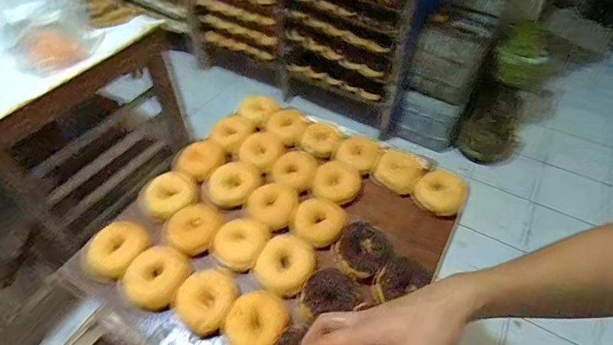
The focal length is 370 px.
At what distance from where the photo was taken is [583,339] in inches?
12.54

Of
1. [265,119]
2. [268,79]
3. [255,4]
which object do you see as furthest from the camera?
[268,79]

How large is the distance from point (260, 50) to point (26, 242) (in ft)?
5.102

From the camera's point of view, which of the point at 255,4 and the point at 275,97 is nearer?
the point at 255,4

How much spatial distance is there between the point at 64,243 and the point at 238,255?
106.0cm

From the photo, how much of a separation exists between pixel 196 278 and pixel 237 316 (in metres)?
0.097

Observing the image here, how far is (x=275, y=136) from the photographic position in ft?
2.803

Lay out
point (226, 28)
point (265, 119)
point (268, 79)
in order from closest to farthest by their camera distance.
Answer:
point (265, 119) → point (226, 28) → point (268, 79)

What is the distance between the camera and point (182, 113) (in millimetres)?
1575

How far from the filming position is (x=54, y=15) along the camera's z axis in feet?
3.750

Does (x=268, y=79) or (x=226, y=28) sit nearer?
(x=226, y=28)

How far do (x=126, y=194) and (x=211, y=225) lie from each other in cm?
105.1

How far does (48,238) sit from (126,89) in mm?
611

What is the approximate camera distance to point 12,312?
50.79 inches

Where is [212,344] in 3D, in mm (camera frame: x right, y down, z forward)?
(-146, 267, 581)

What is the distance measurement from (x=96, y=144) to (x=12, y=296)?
23.47 inches

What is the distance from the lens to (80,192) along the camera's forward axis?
1.429 metres

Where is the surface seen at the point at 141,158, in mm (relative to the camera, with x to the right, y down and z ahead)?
(-705, -58, 1600)

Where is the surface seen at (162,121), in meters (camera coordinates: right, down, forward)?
(-0.619, -0.220, 1.606)

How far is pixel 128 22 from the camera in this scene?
1.241 metres

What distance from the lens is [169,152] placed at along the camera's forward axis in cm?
167.7

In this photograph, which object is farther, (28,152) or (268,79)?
(268,79)

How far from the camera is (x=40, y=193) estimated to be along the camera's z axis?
1322 mm
